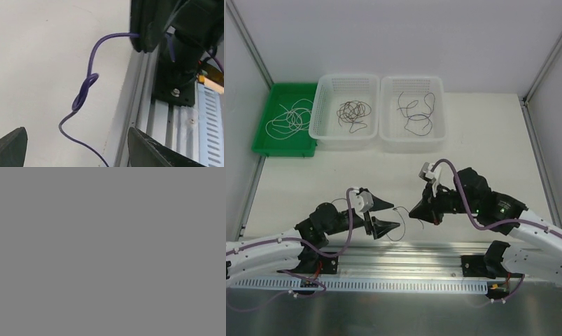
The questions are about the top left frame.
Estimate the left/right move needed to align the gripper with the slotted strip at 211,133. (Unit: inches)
right 8

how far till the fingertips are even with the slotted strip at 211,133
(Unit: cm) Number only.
12

